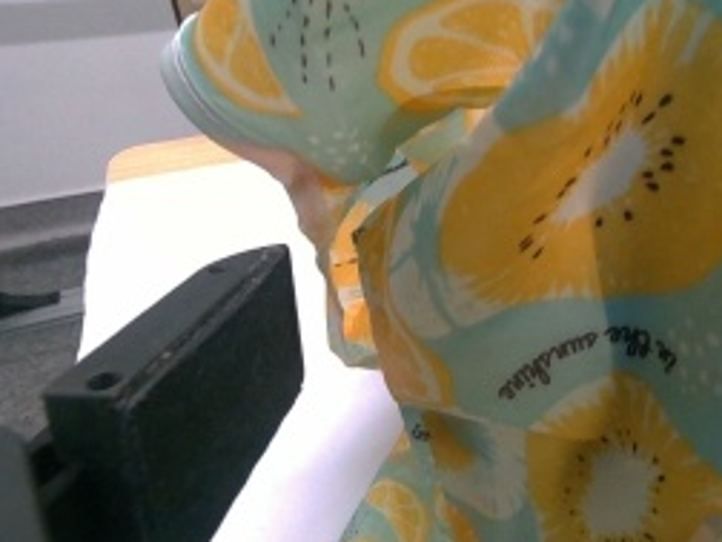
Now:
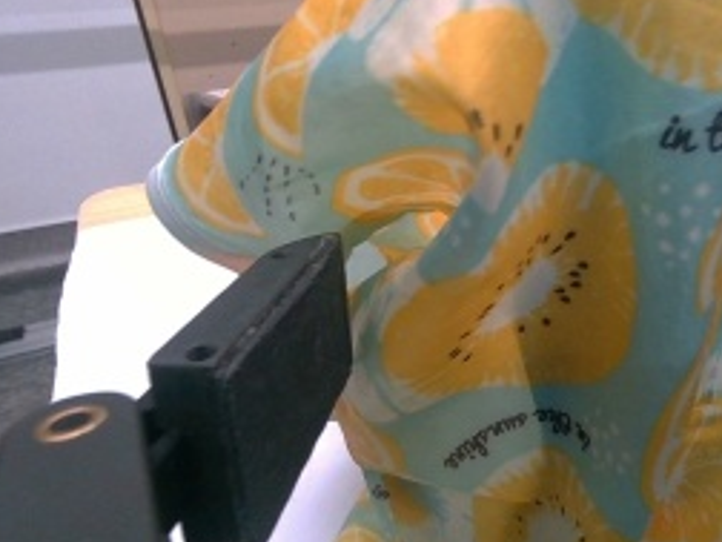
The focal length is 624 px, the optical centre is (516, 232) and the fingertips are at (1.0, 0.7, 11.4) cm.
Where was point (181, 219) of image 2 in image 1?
[202, 99]
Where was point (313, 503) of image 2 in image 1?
[349, 447]
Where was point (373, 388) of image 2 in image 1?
[427, 289]
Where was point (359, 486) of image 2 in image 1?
[397, 425]
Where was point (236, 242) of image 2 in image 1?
[263, 125]
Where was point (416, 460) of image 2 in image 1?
[467, 389]
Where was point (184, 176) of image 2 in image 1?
[205, 43]
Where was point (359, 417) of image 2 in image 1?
[406, 331]
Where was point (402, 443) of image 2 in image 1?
[452, 367]
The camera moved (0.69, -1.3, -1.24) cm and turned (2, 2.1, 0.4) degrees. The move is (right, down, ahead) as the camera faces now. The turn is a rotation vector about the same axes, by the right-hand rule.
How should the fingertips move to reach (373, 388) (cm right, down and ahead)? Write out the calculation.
In image 1: (427, 289)
Lens distortion: small
With the camera's turn undone = (427, 289) rotated by (-2, -2.1, -0.4) degrees = (404, 312)
Parallax in y = 312 - 388 = -76 px
Pixels from centre = 312 - 232 = 80 px
Depth = (focal length · move down - pixels from centre · move ahead) / parallax = (624 · (-1.3) - 80 · (-1.24)) / (-76) = (-811.2 - (-99.2)) / (-76) = -712 / (-76) = 9.4 cm
Right of the camera = (x - centre x) · depth / focal length = (373 - 516) · 9.4 / 624 = -2.2 cm
Down from the camera = (y - centre y) · depth / focal length = (388 - 232) · 9.4 / 624 = 2.4 cm
Offset = (right, down, depth) - fingertips = (-2.2, 2.4, 9.4) - (1.0, 0.7, 11.4) = (-3.2, 1.7, -2.0) cm
Is that point where the fingertips would close? maybe
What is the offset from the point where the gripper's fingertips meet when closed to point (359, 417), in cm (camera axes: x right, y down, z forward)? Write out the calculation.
In image 1: (406, 331)
Lens distortion: small
With the camera's turn undone = (406, 331) rotated by (-2, -2.1, -0.4) degrees = (382, 355)
Parallax in y = 355 - 417 = -62 px
Pixels from centre = 355 - 232 = 123 px
Depth = (focal length · move down - pixels from centre · move ahead) / parallax = (624 · (-1.3) - 123 · (-1.24)) / (-62) = (-811.2 - (-152.52)) / (-62) = -658.68 / (-62) = 10.6 cm
Right of the camera = (x - centre x) · depth / focal length = (359 - 516) · 10.6 / 624 = -2.7 cm
Down from the camera = (y - centre y) · depth / focal length = (417 - 232) · 10.6 / 624 = 3.1 cm
Offset = (right, down, depth) - fingertips = (-2.7, 3.1, 10.6) - (1.0, 0.7, 11.4) = (-3.7, 2.4, -0.8) cm
Is that point where the fingertips would close? no
